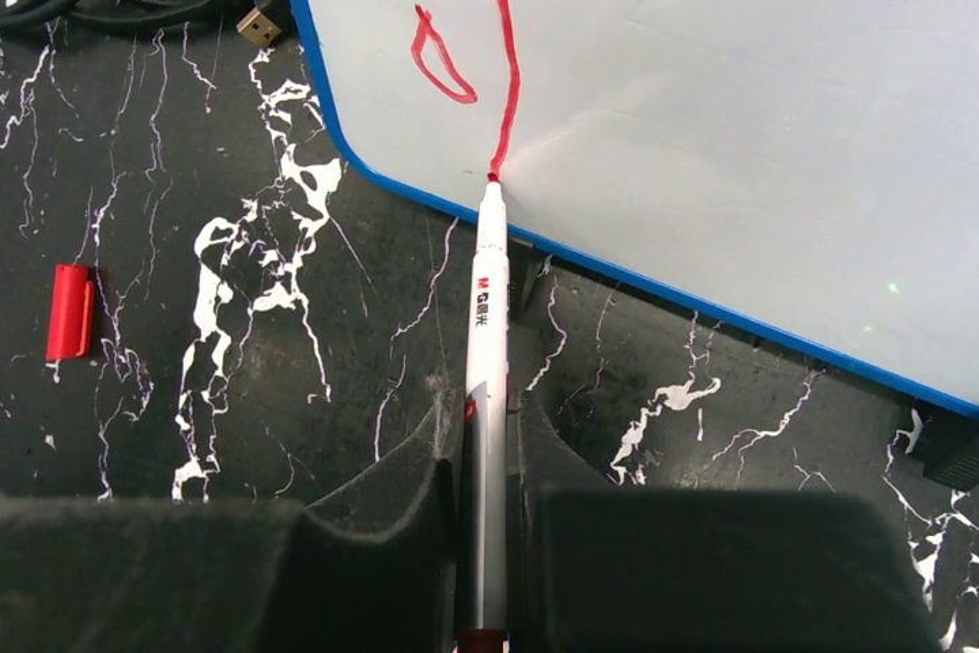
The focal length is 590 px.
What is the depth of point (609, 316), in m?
0.21
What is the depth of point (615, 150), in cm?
15.3
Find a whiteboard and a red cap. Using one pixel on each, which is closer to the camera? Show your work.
Whiteboard: at (809, 162), depth ≈ 13.2 cm
Red cap: at (72, 298), depth ≈ 24.9 cm
Depths: 13.2 < 24.9
Answer: whiteboard
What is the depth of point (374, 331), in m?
0.23
